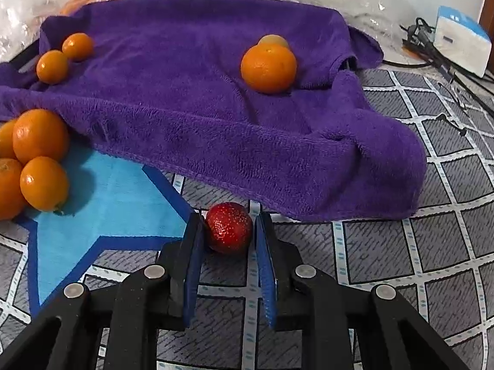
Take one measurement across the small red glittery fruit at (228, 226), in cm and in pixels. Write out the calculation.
Actual size ~ 2.4 cm
Edge pixels: (228, 201), (228, 254)
Size in the image = 254 - 201 = 53 px
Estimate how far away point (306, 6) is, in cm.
23.5
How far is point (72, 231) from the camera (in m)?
0.123
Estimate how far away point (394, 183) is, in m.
0.116
